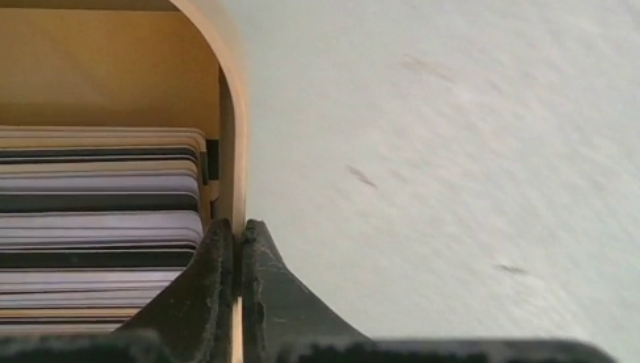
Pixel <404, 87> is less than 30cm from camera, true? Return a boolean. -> True
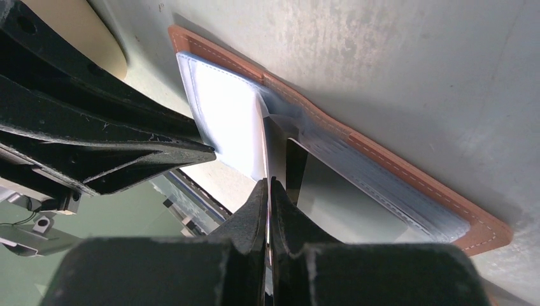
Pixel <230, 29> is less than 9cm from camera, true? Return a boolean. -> False
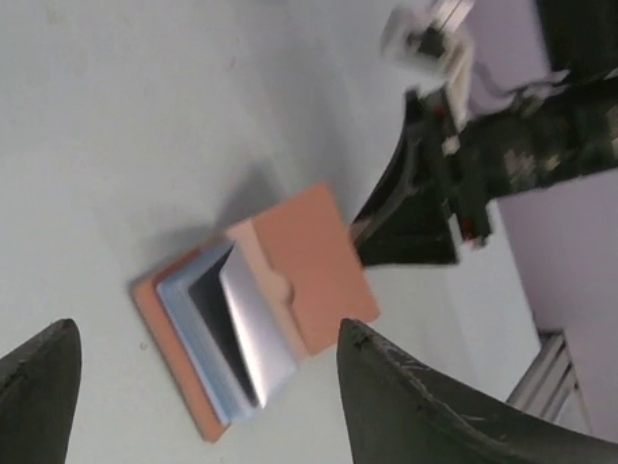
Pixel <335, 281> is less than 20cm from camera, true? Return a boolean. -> False
